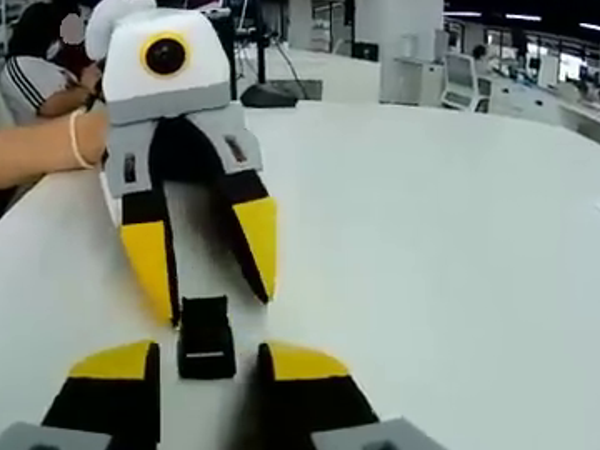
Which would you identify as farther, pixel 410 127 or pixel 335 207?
pixel 410 127

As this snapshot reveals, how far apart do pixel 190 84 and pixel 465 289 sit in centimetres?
19.7

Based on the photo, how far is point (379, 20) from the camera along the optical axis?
4051 millimetres

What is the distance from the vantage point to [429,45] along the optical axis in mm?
3800

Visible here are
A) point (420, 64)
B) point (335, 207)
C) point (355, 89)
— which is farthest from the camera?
point (420, 64)

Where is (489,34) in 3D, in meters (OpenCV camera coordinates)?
(3.275, -2.865, 4.529)

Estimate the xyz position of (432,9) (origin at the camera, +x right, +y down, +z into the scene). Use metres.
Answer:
(1.987, -2.781, 3.925)

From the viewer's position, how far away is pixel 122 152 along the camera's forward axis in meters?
0.180

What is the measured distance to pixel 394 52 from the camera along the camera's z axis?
13.428 feet

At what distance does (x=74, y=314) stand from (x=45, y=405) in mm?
53

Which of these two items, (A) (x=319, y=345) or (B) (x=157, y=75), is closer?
(A) (x=319, y=345)

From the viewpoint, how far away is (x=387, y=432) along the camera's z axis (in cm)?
6.7

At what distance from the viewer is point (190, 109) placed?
0.654 ft

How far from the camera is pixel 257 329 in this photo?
150mm

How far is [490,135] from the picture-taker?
0.546 meters

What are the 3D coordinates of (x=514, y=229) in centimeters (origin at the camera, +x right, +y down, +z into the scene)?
(17.8, 0.7, 25.2)

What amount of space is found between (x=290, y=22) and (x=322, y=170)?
231.37 inches

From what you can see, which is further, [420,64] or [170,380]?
[420,64]

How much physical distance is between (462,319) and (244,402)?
0.114 meters

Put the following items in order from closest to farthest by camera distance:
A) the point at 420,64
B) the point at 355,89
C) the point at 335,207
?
the point at 335,207 → the point at 355,89 → the point at 420,64

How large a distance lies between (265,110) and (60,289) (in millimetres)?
452

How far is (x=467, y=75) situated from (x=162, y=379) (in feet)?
11.143

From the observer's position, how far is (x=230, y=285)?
0.172 metres
